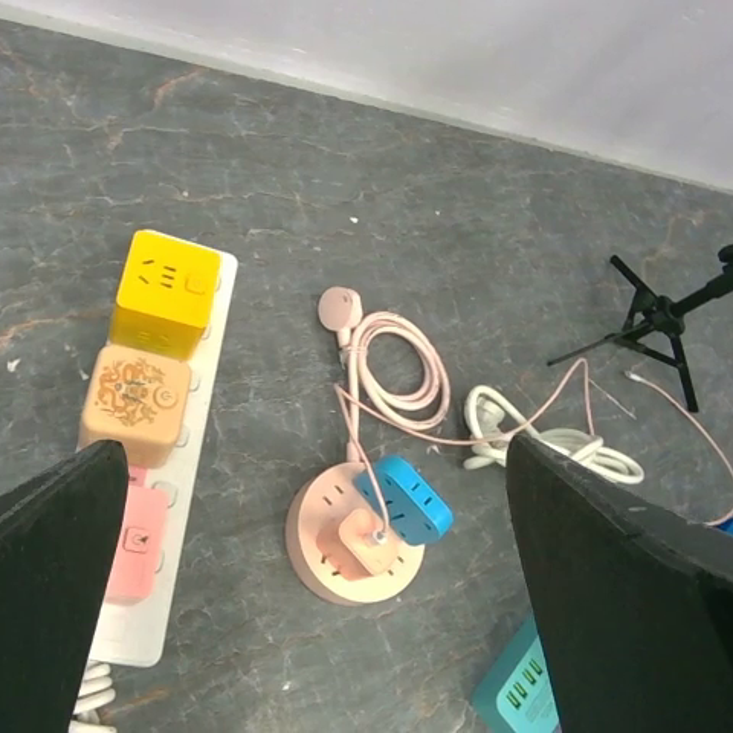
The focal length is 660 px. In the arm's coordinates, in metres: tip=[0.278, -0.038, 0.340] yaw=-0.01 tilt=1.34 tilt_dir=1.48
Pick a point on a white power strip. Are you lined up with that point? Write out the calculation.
White power strip: pixel (133, 625)
Spot straight below the gripper: (147, 596)
Offset right in the picture ≈ -0.005 m
Offset up in the picture ≈ -0.016 m
Picture right, in the arm's axes = (cos(yaw), sin(yaw)) = (cos(-0.01), sin(-0.01)) = (1.000, -0.010)
Picture up, in the arm's axes = (-sin(yaw), cos(yaw)) = (0.010, 1.000)
Move = offset right * picture right + offset up * picture up = -0.005 * (1.000, -0.010) + (-0.016) * (0.010, 1.000) = (-0.005, -0.016) m
Goal = tip + move = (0.278, -0.038) + (-0.005, -0.016) = (0.273, -0.054) m
Length of the move = sqrt((-0.005)^2 + (-0.016)^2) = 0.017 m
Lined up (within 0.02 m)? 0.017 < 0.02, so yes
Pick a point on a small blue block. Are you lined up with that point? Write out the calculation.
Small blue block: pixel (417, 507)
Spot straight below the gripper: (147, 596)
Offset right in the picture ≈ 0.163 m
Offset up in the picture ≈ 0.057 m
Picture right, in the arm's axes = (cos(yaw), sin(yaw)) = (cos(-0.01), sin(-0.01)) = (1.000, -0.010)
Picture up, in the arm's axes = (-sin(yaw), cos(yaw)) = (0.010, 1.000)
Move = offset right * picture right + offset up * picture up = 0.163 * (1.000, -0.010) + 0.057 * (0.010, 1.000) = (0.164, 0.055) m
Goal = tip + move = (0.278, -0.038) + (0.164, 0.055) = (0.442, 0.017) m
Length of the move = sqrt(0.164^2 + 0.055^2) = 0.173 m
Lined up (within 0.02 m)? 0.173 >= 0.02, so no
